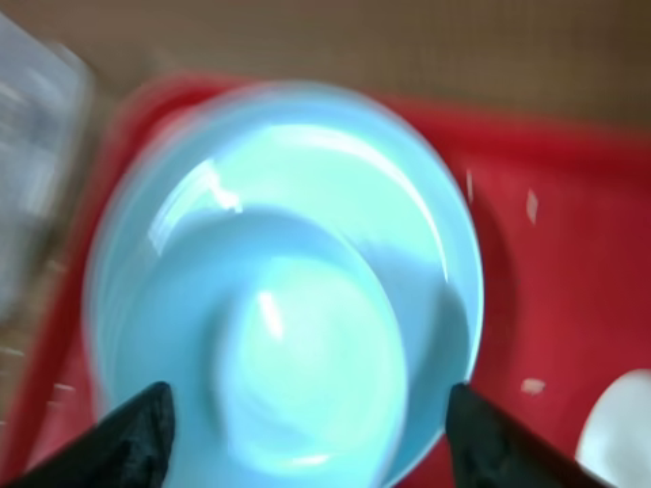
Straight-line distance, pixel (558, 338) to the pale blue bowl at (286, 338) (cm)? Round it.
11
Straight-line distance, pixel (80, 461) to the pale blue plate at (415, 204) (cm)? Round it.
15
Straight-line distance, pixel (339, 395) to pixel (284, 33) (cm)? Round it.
19
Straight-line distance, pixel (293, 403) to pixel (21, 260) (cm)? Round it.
20
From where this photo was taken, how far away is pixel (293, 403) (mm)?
190
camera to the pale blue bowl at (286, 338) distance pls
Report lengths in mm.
199
